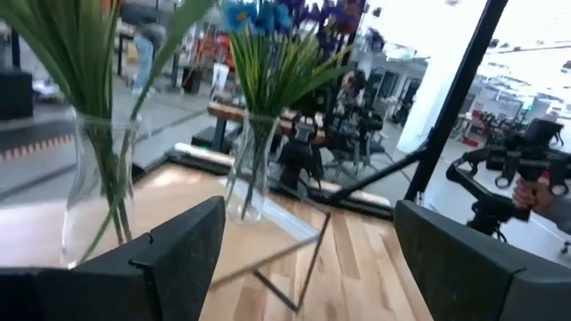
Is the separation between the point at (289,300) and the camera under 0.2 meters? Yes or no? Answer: no
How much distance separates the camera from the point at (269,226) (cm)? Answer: 39.5 centimeters.
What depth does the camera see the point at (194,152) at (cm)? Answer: Maybe 93.9 centimeters.
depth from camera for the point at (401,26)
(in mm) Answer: Approximately 4023 millimeters.
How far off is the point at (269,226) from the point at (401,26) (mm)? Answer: About 4449 millimeters apart.
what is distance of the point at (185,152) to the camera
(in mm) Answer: The point at (185,152) sits about 925 millimeters away.
